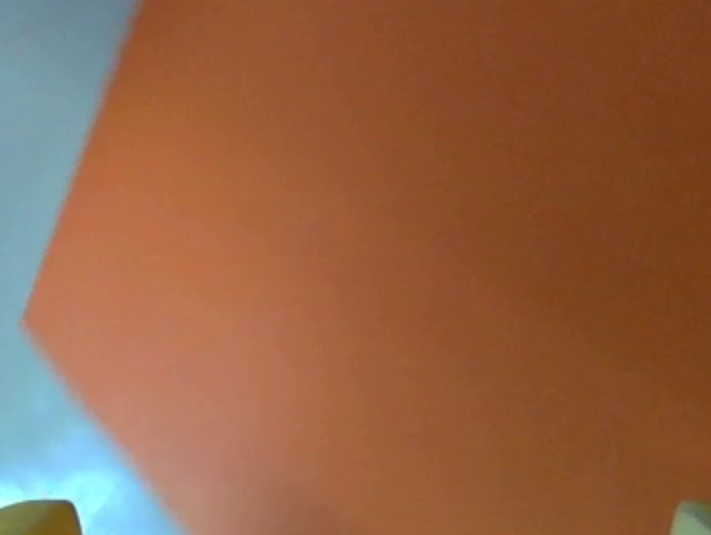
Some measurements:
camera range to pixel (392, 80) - 0.120 m
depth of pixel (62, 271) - 0.182 m
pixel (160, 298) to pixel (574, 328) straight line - 0.087 m
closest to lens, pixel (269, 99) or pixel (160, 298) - Pixel (269, 99)
